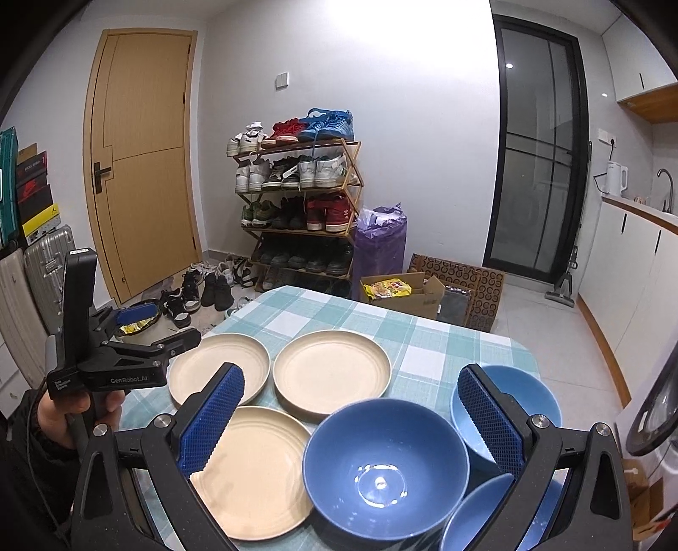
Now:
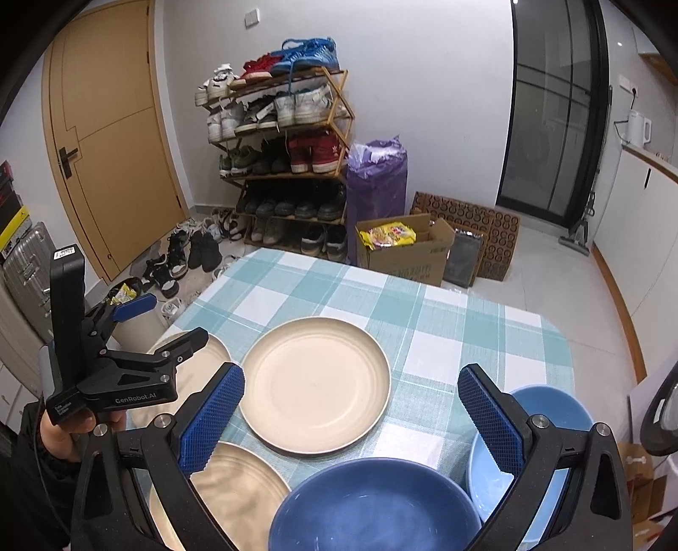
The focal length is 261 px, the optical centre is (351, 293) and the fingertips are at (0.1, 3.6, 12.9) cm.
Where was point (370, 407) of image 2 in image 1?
[375, 391]
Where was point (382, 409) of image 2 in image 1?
[384, 392]
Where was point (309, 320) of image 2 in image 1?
[329, 332]
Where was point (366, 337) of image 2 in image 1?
[374, 345]
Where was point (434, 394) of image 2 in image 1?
[424, 385]
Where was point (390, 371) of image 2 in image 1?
[390, 369]
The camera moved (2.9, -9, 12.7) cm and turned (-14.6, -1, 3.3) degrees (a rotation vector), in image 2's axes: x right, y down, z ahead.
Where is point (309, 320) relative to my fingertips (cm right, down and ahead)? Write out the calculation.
In image 1: (329, 332)
Lens distortion: small
With the camera's turn undone = (329, 332) rotated by (14.6, 1, -3.3) degrees = (334, 266)
Parallax in y = 266 − 320 = -54 px
Pixels from centre = 266 − 293 = -27 px
Depth = (focal length × move down − pixels from centre × move ahead) ÷ parallax = (261 × (-9) − (-27) × 12.7) ÷ (-54) = (-2349 − (-342.9)) ÷ (-54) = -2006.1 ÷ (-54) = 37.1 cm
Right of the camera = (x − centre x) × depth ÷ focal length = (309 − 351) × 37.1 ÷ 261 = -6.0 cm
Down from the camera = (y − centre y) × depth ÷ focal length = (320 − 293) × 37.1 ÷ 261 = 3.8 cm
Offset = (right, down, depth) − fingertips = (-6.0, 3.8, 37.1) − (0.1, 3.6, 12.9) = (-6.1, 0.2, 24.2) cm
Between the fingers? no
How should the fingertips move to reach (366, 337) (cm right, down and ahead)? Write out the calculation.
In image 1: (374, 345)
Lens distortion: small
With the camera's turn undone = (374, 345) rotated by (14.6, 1, -3.3) degrees = (379, 276)
Parallax in y = 276 − 337 = -61 px
Pixels from centre = 276 − 293 = -17 px
Depth = (focal length × move down − pixels from centre × move ahead) ÷ parallax = (261 × (-9) − (-17) × 12.7) ÷ (-61) = (-2349 − (-215.9)) ÷ (-61) = -2133.1 ÷ (-61) = 35.0 cm
Right of the camera ≈ 2.1 cm
Down from the camera ≈ 6.0 cm
Offset = (right, down, depth) − fingertips = (2.1, 6.0, 35.0) − (0.1, 3.6, 12.9) = (2.0, 2.4, 22.1) cm
Between the fingers? no
